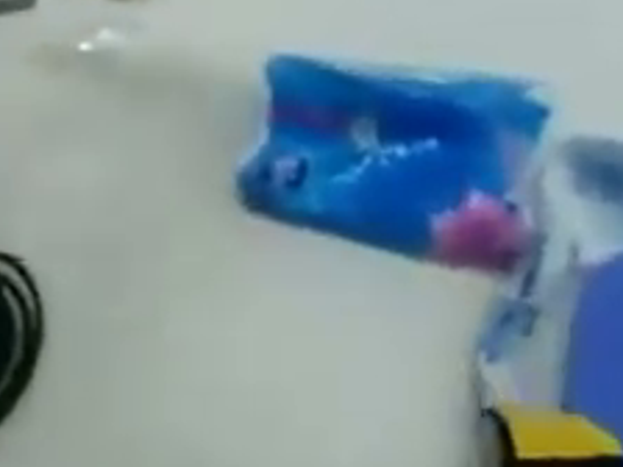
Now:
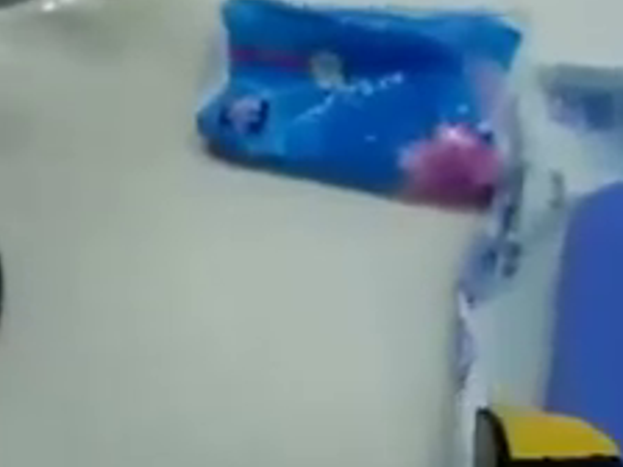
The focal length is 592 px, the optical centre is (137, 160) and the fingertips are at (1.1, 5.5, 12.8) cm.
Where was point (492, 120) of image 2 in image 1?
[518, 191]
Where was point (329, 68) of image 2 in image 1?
[366, 131]
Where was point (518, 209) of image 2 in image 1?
[537, 275]
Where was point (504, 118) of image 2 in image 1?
[529, 188]
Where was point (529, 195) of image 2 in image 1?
[548, 262]
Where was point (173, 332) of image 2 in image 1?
[210, 378]
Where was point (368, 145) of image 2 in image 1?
[401, 208]
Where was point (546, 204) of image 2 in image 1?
[563, 270]
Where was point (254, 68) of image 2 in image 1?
[294, 127]
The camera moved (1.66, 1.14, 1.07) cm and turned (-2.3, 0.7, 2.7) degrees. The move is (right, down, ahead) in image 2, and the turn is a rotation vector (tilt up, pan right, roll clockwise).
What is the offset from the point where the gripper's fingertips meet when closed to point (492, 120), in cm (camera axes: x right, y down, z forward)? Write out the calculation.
In image 1: (518, 191)
Lens distortion: too large to triangulate
Estimated depth ~ 18.4 cm
Right of the camera ~ 12.7 cm
Down from the camera ~ -1.4 cm
Offset = (right, down, depth) - fingertips = (12.7, -1.4, 18.4) - (1.1, 5.5, 12.8) = (11.6, -6.9, 5.6) cm
Between the fingers? no
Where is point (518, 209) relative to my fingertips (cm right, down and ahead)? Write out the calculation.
In image 1: (537, 275)
Lens distortion: too large to triangulate
Estimated depth ~ 17.2 cm
Right of the camera ~ 13.1 cm
Down from the camera ~ 1.7 cm
Offset = (right, down, depth) - fingertips = (13.1, 1.7, 17.2) - (1.1, 5.5, 12.8) = (12.0, -3.8, 4.4) cm
Between the fingers? no
